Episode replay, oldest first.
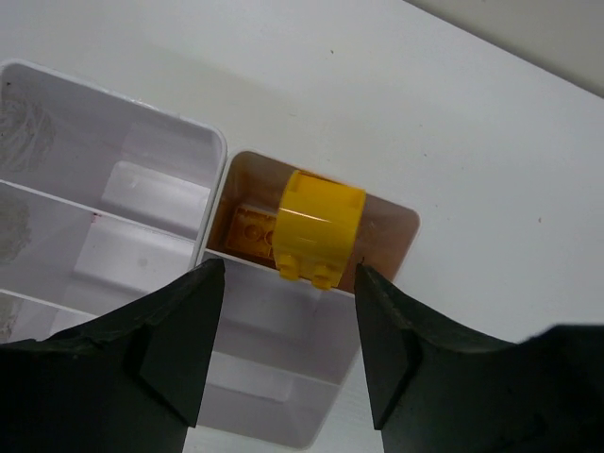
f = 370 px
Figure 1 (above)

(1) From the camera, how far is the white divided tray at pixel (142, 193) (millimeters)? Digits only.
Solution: 276
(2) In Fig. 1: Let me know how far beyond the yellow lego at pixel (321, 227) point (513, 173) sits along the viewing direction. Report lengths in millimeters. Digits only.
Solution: 192
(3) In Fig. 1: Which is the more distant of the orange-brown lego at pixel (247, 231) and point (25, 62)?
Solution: orange-brown lego at pixel (247, 231)
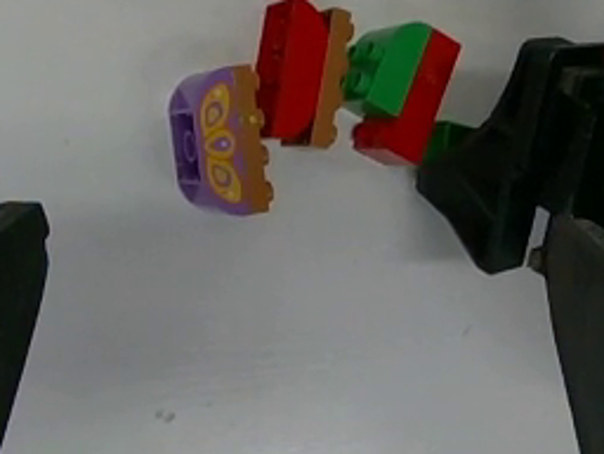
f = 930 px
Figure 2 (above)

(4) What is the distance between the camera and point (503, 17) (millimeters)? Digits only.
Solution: 489
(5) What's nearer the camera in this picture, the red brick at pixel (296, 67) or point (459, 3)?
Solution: red brick at pixel (296, 67)
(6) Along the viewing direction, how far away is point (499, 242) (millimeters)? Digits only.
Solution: 387
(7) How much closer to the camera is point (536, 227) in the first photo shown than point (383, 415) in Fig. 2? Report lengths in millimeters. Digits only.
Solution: 126
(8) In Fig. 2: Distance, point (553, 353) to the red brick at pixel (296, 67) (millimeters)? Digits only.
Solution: 230
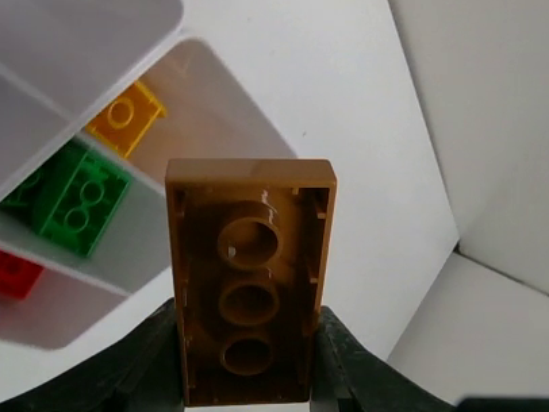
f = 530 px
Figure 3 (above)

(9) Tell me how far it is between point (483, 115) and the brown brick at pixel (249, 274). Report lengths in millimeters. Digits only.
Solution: 521
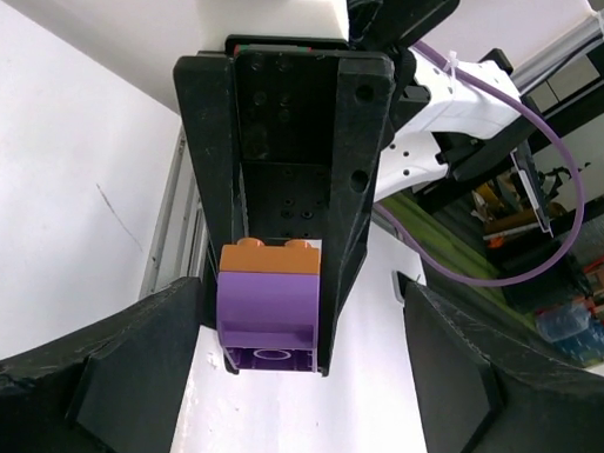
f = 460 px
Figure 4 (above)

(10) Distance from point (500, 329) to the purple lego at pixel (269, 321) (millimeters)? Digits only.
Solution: 3994
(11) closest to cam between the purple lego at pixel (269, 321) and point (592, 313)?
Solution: purple lego at pixel (269, 321)
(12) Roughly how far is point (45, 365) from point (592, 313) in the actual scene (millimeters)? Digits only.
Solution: 4998
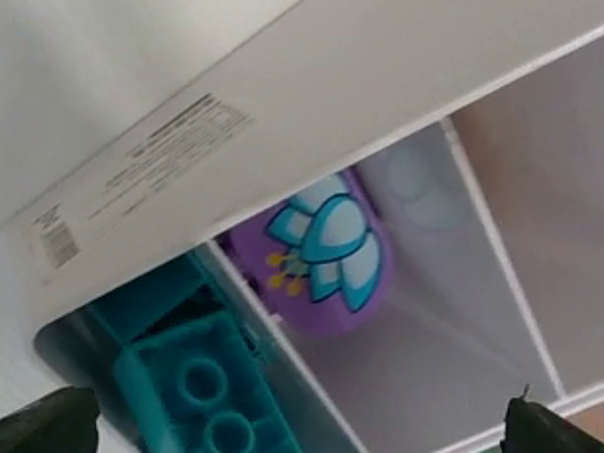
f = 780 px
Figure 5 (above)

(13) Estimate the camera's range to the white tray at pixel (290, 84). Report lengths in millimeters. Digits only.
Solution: 206
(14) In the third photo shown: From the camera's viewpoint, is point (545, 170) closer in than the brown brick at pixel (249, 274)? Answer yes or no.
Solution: No
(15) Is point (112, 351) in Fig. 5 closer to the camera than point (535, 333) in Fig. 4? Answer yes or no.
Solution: Yes
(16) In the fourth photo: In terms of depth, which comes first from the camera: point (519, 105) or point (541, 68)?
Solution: point (519, 105)
